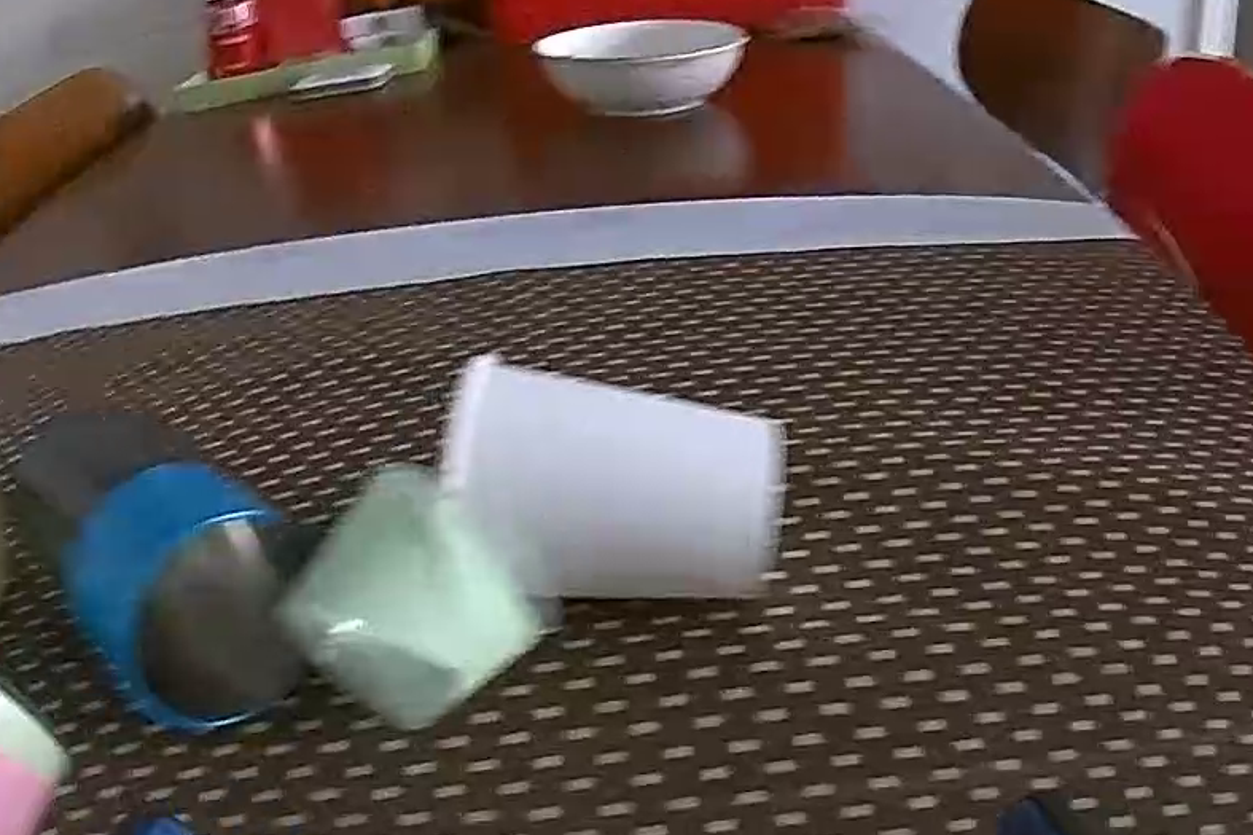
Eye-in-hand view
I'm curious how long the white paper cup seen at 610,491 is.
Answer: approximately 94 mm
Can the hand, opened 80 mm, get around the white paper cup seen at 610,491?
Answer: yes
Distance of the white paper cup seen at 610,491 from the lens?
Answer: approximately 265 mm
